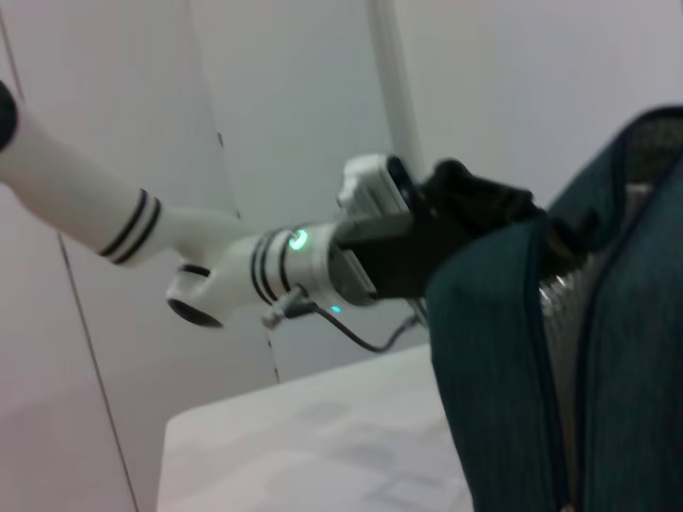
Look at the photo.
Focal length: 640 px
the depth at the spot at (54,339)? A rough figure will do.
1.5 m
Camera distance of the spot at (183,243)? A rough figure will do.
0.5 m
How far back from the lens is the spot at (346,89)? A rough figure will do.
1.5 m
Is the spot at (196,65) more remote from the camera than the spot at (188,261)? Yes or no?
yes
